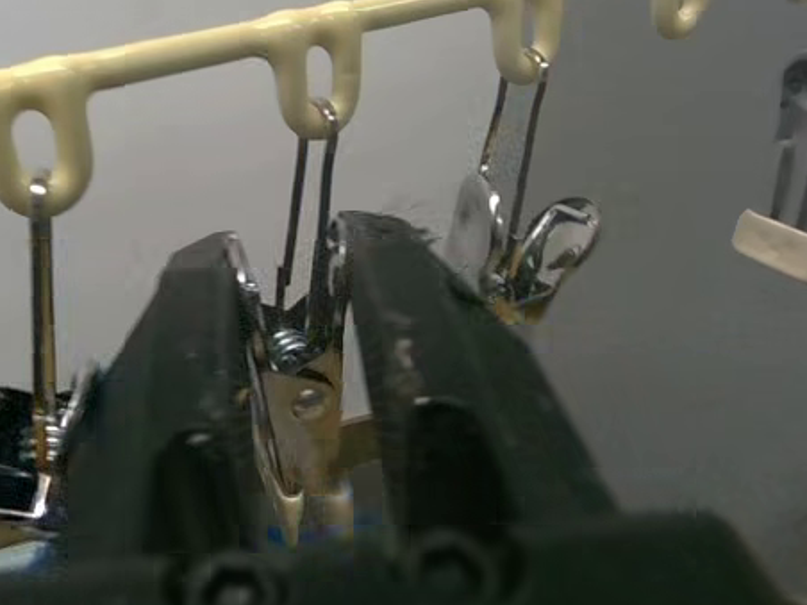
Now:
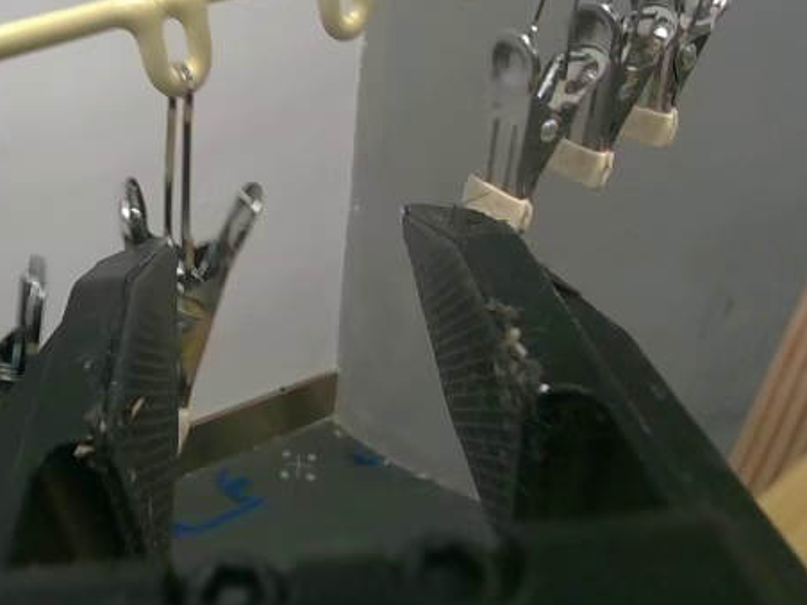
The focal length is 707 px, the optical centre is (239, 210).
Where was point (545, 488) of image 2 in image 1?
on the gripper
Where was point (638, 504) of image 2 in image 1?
on the gripper
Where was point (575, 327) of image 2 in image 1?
on the gripper
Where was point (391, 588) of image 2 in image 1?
on the gripper
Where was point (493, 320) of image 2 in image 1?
on the gripper
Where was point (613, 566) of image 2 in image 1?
on the gripper
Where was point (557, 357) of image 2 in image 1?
on the gripper
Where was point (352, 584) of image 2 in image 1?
on the gripper
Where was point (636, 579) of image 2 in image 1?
on the gripper
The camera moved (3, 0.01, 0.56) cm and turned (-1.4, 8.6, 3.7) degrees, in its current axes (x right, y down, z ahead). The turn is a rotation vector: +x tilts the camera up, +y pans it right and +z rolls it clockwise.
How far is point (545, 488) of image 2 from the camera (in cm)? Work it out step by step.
Match in image 1: it moves with the camera, so can't triangulate
Depth by eye ~ 6.8 cm
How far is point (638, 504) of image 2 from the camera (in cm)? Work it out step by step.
Match in image 1: it moves with the camera, so can't triangulate
Depth by eye ~ 6.1 cm
